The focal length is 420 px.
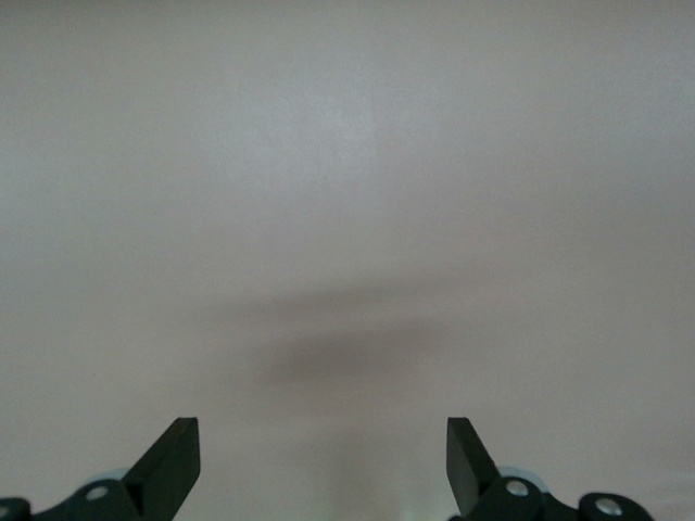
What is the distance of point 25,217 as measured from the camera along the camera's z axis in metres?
0.57

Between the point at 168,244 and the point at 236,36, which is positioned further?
the point at 168,244

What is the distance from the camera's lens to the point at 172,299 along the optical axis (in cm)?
60.1

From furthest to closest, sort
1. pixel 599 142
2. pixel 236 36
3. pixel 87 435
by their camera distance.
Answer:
pixel 87 435, pixel 599 142, pixel 236 36

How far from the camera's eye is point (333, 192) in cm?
58.3

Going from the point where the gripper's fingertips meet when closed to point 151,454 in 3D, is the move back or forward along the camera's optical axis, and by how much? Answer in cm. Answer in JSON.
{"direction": "back", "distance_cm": 4.3}

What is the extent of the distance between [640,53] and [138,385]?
2.779 feet

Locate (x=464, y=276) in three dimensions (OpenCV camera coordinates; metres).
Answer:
(0.164, 0.016, 0.608)

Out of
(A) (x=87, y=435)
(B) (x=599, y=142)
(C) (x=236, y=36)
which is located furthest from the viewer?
(A) (x=87, y=435)

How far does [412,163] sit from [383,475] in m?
0.48

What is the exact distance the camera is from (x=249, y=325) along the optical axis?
2.006 ft

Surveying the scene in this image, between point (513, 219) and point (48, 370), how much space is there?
711mm

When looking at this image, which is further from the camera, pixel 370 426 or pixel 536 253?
pixel 370 426

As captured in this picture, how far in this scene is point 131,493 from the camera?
4.54 inches

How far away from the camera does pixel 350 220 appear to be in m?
0.59

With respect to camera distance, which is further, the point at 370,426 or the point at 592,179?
the point at 370,426

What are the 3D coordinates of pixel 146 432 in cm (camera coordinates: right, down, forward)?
(-31.2, 25.5, 63.6)

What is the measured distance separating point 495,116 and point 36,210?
0.64 meters

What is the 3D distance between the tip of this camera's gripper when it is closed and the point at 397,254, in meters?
0.45

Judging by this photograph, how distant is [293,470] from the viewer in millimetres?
655

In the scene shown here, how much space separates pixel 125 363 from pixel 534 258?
24.32 inches

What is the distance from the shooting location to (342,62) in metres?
0.55

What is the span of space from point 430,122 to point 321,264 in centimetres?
24.6

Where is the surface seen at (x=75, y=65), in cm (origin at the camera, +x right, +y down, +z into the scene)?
(-35.9, -26.0, 54.3)

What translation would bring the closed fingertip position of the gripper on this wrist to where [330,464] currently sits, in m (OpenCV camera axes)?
(-0.021, 0.248, 0.490)

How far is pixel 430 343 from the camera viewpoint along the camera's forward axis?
625 millimetres

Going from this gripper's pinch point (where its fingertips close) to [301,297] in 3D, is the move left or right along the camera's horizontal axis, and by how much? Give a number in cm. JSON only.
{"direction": "left", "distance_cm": 6.1}
